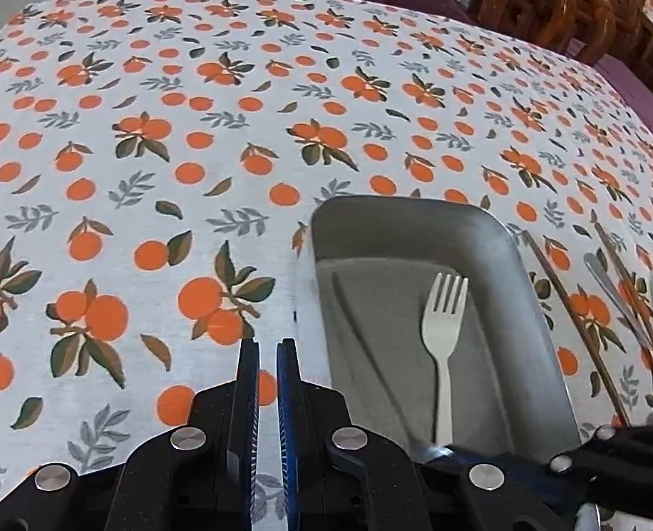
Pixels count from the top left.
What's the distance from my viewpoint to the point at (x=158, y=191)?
Roughly 0.274 metres.
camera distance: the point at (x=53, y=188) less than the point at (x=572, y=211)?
Yes.
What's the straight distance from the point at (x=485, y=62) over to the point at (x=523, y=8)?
Roughly 0.464 metres.
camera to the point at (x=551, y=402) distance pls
Roughly 0.198 metres.
